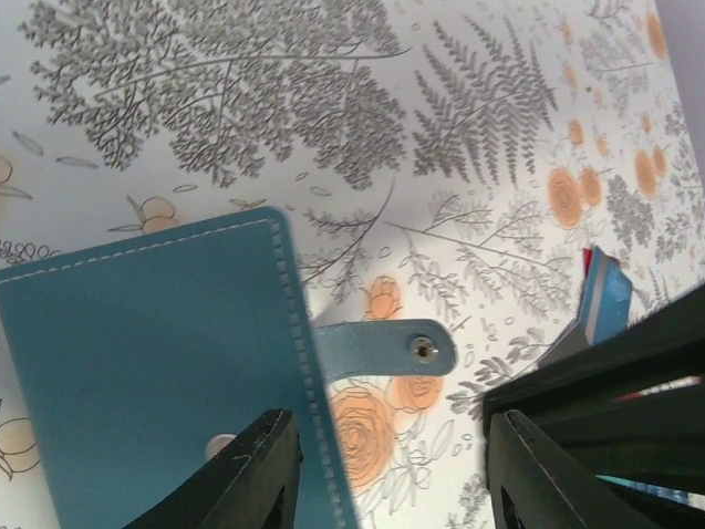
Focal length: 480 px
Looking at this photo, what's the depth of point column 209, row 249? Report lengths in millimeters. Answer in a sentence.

In camera coordinates, point column 209, row 249 has a depth of 124 millimeters.

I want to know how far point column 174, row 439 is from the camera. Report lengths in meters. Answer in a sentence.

Relative to the camera, point column 174, row 439 sits at a depth of 0.123 meters.

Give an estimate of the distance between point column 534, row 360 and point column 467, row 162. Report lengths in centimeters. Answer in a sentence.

The Euclidean distance from point column 534, row 360 to point column 467, row 162 measures 11.6 centimeters.

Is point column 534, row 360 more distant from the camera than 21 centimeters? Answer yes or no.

Yes

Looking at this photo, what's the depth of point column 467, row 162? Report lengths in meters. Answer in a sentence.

Point column 467, row 162 appears at a camera distance of 0.250 meters.

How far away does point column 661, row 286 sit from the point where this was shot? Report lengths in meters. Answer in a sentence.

In camera coordinates, point column 661, row 286 has a depth of 0.385 meters.

